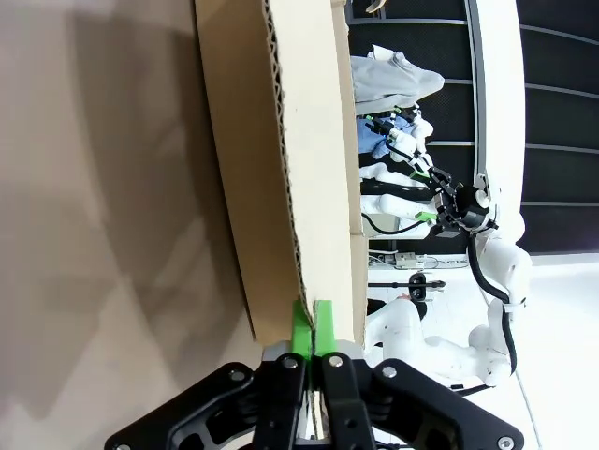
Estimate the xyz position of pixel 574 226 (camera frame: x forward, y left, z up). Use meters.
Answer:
(4.125, -4.368, 0.062)

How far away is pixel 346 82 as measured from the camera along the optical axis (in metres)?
0.42

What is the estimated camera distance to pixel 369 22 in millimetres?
3660

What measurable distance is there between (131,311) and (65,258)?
0.167 ft

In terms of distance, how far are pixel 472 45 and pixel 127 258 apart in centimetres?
465.9

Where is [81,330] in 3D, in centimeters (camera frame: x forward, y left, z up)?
(12.0, 9.3, -4.3)

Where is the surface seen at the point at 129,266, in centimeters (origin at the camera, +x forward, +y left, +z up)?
(15.5, 8.5, -1.8)

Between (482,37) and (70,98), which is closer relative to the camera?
(70,98)

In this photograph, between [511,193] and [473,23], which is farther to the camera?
[511,193]

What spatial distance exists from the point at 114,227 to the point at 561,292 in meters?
5.50

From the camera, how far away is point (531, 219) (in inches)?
168.42

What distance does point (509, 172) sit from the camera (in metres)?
4.02

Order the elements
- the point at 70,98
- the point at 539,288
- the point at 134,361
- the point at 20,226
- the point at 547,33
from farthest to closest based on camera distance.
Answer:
the point at 539,288
the point at 547,33
the point at 134,361
the point at 70,98
the point at 20,226

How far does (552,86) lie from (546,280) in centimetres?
283.4

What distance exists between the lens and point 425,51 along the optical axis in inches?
144.43

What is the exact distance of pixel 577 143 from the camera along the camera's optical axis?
358.0cm

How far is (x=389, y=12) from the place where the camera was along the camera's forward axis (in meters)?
3.54

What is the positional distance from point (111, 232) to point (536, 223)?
5551 millimetres

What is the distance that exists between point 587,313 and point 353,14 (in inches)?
199.55

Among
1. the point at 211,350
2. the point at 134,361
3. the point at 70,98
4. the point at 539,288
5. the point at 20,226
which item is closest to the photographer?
the point at 20,226

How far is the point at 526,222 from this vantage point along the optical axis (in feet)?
14.15

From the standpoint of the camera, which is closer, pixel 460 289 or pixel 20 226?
pixel 20 226

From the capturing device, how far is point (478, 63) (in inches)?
137.86
